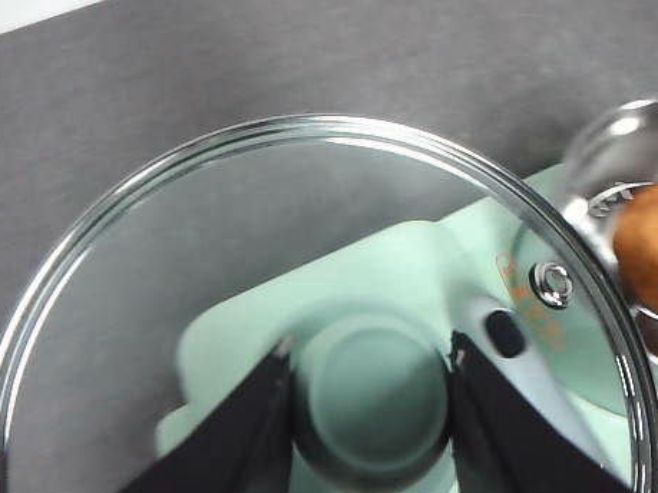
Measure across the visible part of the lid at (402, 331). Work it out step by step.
Actual size: about 15.4 cm
Edges: (6, 331), (635, 331)
Size in pixels = 635 - 6 = 629 px
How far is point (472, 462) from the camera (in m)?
0.102
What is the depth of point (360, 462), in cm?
10.1
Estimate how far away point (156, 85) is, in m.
0.508
